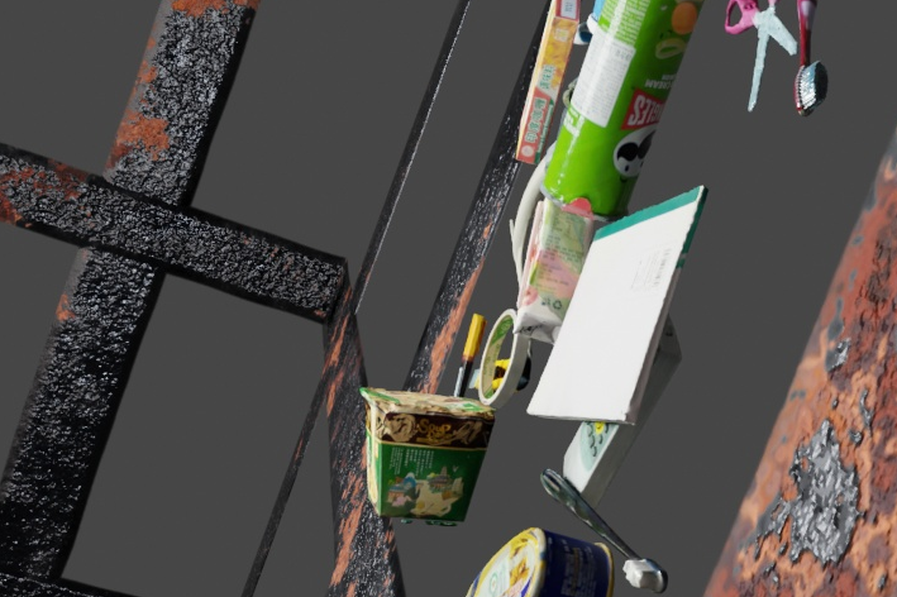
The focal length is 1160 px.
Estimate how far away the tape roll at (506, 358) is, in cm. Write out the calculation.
Opposite edges: (515, 309), (493, 408)
True span parallel to the image plane ≈ 8.8 cm
Span in pixels = √((515 - 493)² + (408 - 309)²) = 101 px
Depth = focal length × true span / span in pixels = 1160 × 8.8 / 101 = 101.1 cm
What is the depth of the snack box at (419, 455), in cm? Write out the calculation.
Opposite edges: (429, 393), (429, 523)
True span parallel to the image plane ≈ 11.9 cm
Span in pixels = 523 - 393 = 130 px
Depth = focal length × true span / span in pixels = 1160 × 11.9 / 130 = 106.2 cm
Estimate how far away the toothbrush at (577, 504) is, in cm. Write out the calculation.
Opposite edges: (540, 476), (664, 592)
True span parallel to the image plane ≈ 10.1 cm
Span in pixels = √((664 - 540)² + (592 - 476)²) = 170 px
Depth = focal length × true span / span in pixels = 1160 × 10.1 / 170 = 68.9 cm
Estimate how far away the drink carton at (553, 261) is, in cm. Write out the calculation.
Opposite edges: (571, 208), (521, 331)
True span parallel to the image plane ≈ 10.7 cm
Span in pixels = √((571 - 521)² + (331 - 208)²) = 133 px
Depth = focal length × true span / span in pixels = 1160 × 10.7 / 133 = 93.3 cm
